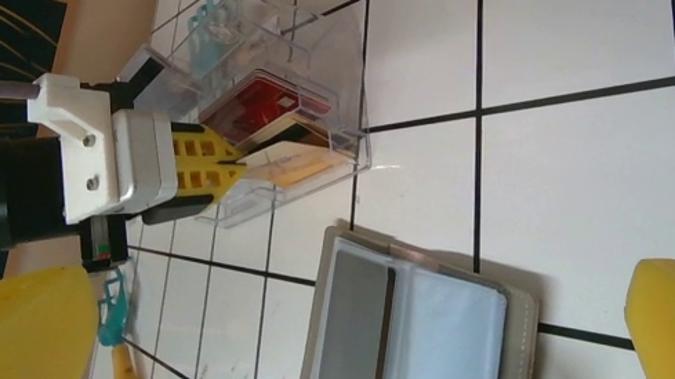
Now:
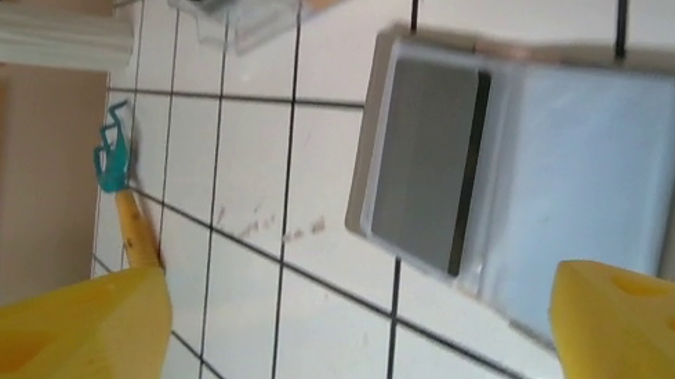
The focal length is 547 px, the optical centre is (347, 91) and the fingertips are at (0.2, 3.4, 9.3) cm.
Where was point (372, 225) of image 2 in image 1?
out of view
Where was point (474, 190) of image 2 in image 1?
[385, 364]
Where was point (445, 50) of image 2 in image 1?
[368, 248]
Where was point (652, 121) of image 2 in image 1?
[485, 320]
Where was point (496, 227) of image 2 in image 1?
out of view
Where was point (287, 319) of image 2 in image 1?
out of view
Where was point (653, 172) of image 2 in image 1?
[487, 358]
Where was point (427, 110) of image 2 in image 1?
[355, 295]
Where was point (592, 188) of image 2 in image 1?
[455, 366]
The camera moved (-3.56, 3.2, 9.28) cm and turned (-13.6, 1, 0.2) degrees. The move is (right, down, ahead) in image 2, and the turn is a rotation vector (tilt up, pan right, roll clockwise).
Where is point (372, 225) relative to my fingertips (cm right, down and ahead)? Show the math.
Same point in image 1: out of view, so can't triangulate
Depth by eye ≈ 26.0 cm
Right of the camera = (x - centre x) · depth / focal length = (372 - 347) · 26.0 / 547 = 1.2 cm
Down from the camera = (y - centre y) · depth / focal length = (225 - 91) · 26.0 / 547 = 6.4 cm
From the fingertips = (right, down, depth) - fingertips = (1.2, 6.4, 26.0) - (0.2, 3.4, 9.3) = (1.0, 3.0, 16.7) cm
Would closing now pinch that exact spot? no
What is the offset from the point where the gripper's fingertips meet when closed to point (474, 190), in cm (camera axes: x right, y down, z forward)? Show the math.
Same point in image 1: (385, 364)
Lens distortion: small
Corrected for the turn = (385, 364) rotated by (13.6, -1, -0.2) degrees = (373, 216)
Disparity in x = 373 - 474 = -101 px
Pixels from centre = 373 - 347 = 26 px
Depth = (focal length · move right - pixels from centre · move ahead) / disparity = (547 · (-3.56) - 26 · 9.28) / (-101) = (-1947.32 - 241.28) / (-101) = -2188.6 / (-101) = 21.7 cm
Right of the camera = (x - centre x) · depth / focal length = (474 - 347) · 21.7 / 547 = 5.0 cm
Down from the camera = (y - centre y) · depth / focal length = (190 - 91) · 21.7 / 547 = 3.9 cm
From the fingertips = (right, down, depth) - fingertips = (5.0, 3.9, 21.7) - (0.2, 3.4, 9.3) = (4.8, 0.5, 12.4) cm
Would closing now pinch that exact spot? no
